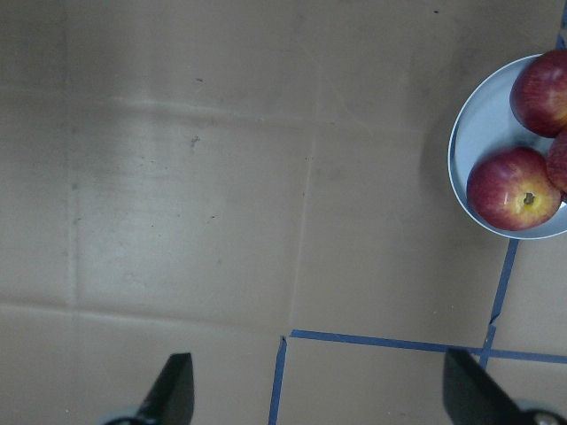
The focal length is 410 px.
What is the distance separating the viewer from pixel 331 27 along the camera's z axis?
396 millimetres

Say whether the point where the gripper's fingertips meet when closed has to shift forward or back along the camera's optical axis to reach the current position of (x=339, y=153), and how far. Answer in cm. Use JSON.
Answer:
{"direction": "forward", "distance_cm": 26.6}

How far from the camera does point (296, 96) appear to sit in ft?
1.352

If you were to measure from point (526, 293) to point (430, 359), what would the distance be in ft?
0.434

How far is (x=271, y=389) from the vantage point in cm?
49.3

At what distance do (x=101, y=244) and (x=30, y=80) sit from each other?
0.597ft

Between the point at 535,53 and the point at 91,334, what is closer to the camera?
the point at 535,53

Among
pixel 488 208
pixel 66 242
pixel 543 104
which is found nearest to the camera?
pixel 543 104

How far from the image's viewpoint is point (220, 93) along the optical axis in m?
0.412

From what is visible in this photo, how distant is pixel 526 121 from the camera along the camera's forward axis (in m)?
0.374

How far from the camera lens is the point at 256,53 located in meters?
0.403

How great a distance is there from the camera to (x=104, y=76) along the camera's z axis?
408 millimetres

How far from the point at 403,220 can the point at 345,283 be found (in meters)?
0.096

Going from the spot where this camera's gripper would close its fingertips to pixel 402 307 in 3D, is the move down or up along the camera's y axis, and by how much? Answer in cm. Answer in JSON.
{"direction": "down", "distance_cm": 5.2}

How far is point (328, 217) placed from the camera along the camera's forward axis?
1.449ft

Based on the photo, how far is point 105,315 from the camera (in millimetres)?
471

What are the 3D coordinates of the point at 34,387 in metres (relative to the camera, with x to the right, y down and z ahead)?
(-0.309, 0.216, 0.494)

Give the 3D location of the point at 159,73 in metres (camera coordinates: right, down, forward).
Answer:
(-0.129, -0.136, 0.407)

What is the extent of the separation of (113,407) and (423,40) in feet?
1.789

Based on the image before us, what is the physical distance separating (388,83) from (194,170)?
217 mm

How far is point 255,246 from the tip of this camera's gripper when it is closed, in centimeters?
29.5

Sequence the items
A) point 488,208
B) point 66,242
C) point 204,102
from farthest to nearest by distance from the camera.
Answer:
1. point 66,242
2. point 204,102
3. point 488,208

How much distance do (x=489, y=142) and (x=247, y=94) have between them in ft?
0.818

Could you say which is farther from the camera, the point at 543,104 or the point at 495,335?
the point at 495,335

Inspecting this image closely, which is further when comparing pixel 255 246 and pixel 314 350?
pixel 314 350

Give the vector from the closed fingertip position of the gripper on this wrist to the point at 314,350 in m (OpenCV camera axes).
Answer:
(0.019, 0.105, 0.320)

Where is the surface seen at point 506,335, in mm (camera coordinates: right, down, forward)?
(252, 146, 474)
